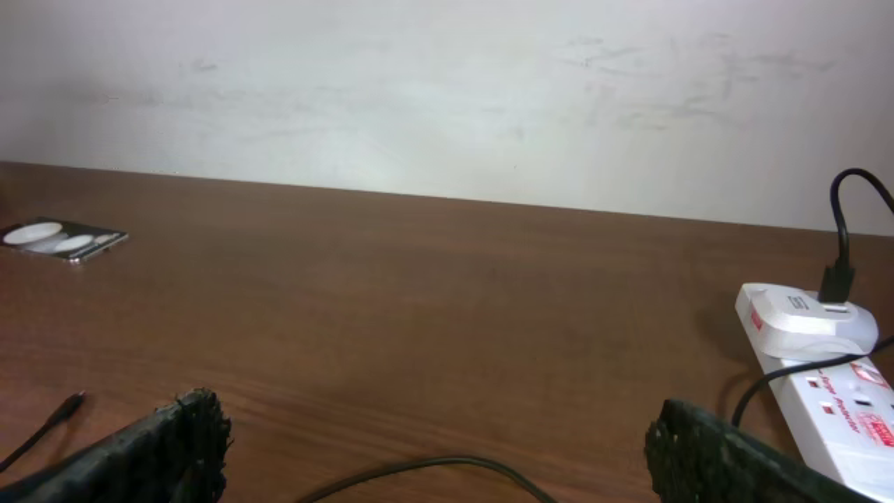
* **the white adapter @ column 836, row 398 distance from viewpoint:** 282 mm
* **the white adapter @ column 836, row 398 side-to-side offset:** 246 mm right
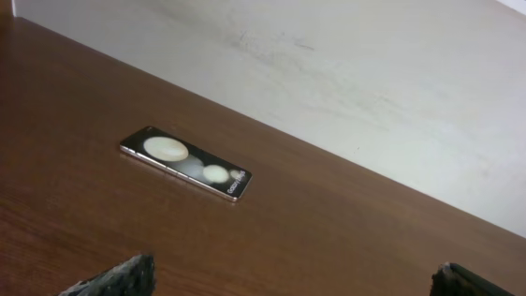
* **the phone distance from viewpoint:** 399 mm
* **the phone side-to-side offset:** 175 mm left
